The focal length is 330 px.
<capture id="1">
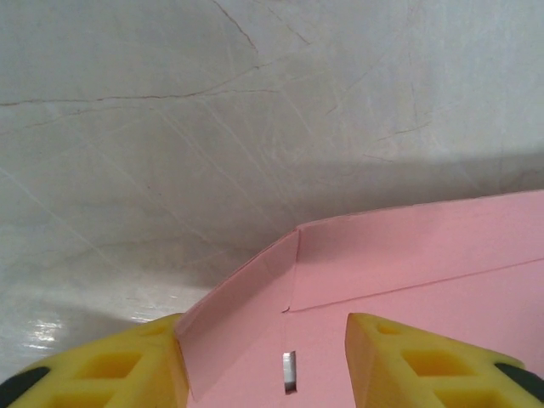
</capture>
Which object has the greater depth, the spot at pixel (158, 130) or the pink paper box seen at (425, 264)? My answer is the pink paper box seen at (425, 264).
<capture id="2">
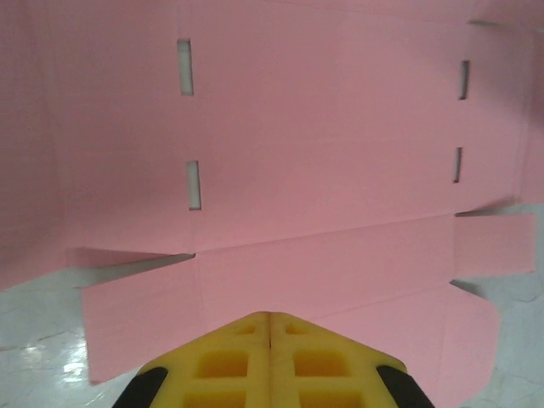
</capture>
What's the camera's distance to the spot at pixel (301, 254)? Depth: 159 mm.
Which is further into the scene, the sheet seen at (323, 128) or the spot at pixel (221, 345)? The sheet seen at (323, 128), it's more distant.
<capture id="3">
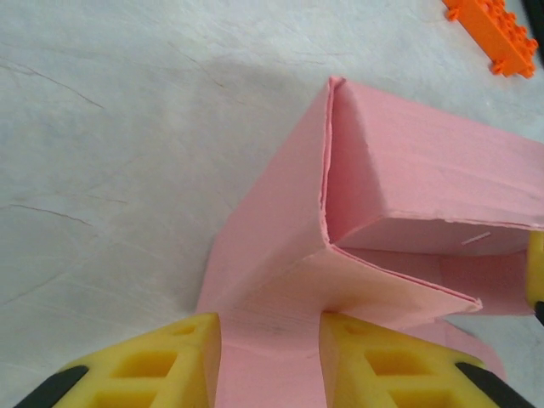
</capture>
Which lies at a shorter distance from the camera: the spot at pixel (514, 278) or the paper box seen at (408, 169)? The paper box seen at (408, 169) is closest.
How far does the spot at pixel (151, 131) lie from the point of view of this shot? I'd say 159 mm.
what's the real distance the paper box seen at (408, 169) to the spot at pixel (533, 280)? Best guess: 82 mm.
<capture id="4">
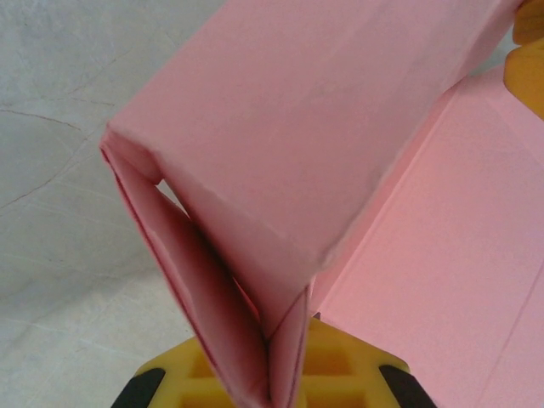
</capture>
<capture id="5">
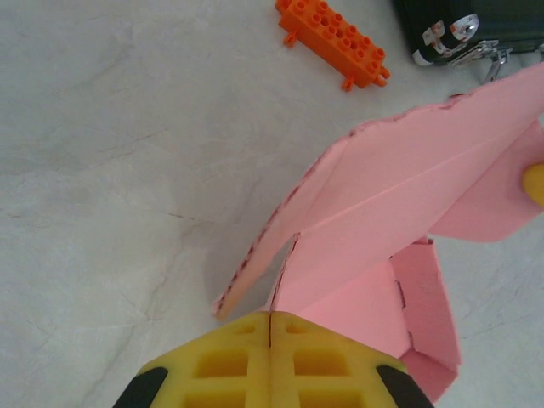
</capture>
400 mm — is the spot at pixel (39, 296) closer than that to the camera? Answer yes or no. yes
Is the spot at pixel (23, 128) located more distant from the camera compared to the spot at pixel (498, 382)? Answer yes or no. no
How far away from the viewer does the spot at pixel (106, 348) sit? It's 200 mm away.
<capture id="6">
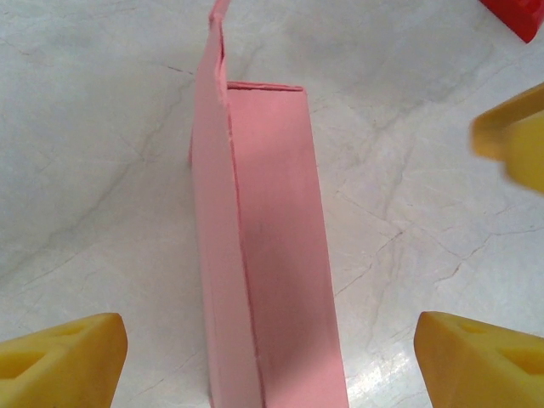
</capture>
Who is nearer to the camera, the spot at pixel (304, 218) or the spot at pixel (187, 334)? It's the spot at pixel (304, 218).
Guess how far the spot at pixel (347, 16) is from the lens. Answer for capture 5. Roughly 318 mm from the viewpoint.
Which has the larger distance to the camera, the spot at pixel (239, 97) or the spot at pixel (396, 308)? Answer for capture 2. The spot at pixel (396, 308), by depth.
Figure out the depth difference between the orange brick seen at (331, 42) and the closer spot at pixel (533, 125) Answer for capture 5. by 129 mm
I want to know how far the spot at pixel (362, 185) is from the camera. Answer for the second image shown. 166 mm, roughly.
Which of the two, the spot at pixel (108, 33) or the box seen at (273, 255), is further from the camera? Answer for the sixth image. The more distant is the spot at pixel (108, 33).
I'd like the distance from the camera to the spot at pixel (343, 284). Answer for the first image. Estimated at 122 mm.
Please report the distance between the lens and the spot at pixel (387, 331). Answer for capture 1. Roughly 79 mm.
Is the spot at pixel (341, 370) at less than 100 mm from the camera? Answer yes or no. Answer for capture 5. yes
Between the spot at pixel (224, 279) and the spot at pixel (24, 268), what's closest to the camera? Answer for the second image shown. Closer: the spot at pixel (24, 268)
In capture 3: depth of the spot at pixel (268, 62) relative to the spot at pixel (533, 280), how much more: That's about 87 mm.
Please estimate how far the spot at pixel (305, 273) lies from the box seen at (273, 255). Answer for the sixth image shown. I get 14 mm.
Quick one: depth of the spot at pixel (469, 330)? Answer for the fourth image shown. That's 162 mm.
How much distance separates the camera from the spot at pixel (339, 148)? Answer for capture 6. Close to 249 mm.
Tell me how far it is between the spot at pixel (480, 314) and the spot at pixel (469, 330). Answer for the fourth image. I get 10 mm.
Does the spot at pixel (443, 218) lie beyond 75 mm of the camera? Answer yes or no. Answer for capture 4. yes
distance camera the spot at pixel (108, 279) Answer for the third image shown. The camera is 137 mm from the spot at pixel (108, 279).
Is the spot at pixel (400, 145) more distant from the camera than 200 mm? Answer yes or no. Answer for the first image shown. no
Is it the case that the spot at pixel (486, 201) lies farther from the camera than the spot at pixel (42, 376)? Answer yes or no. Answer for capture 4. yes
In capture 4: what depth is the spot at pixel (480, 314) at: Around 164 mm.
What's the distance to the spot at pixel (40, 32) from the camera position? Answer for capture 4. Depth: 136 mm.
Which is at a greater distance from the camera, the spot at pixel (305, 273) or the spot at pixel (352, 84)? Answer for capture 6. The spot at pixel (352, 84) is farther.
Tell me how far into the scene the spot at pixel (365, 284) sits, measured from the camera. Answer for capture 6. 236 mm or so.
